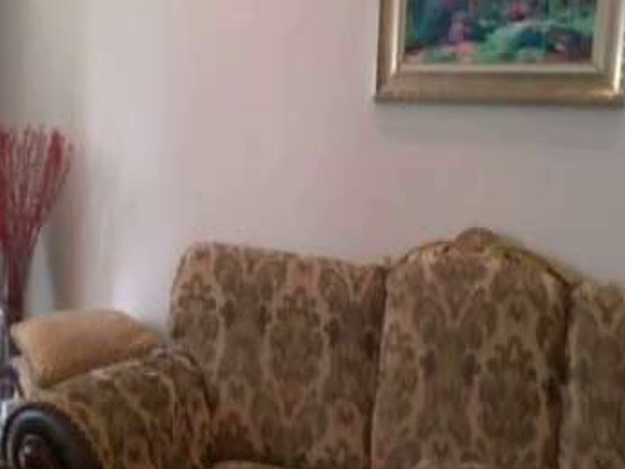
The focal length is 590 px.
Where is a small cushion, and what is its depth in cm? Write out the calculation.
Location: (62, 346)
Edge pixels: (24, 358), (135, 320)
Apparent size = √((135 − 24)² + (358 − 320)²) = 117 px
Real size ≈ 38.8 cm
Distance from the camera = focal length × real size / apparent size = 590 × 38.8 / 117 = 195.7 cm
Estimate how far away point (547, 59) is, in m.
1.906
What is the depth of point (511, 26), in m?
1.934
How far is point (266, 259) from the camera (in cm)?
198.6
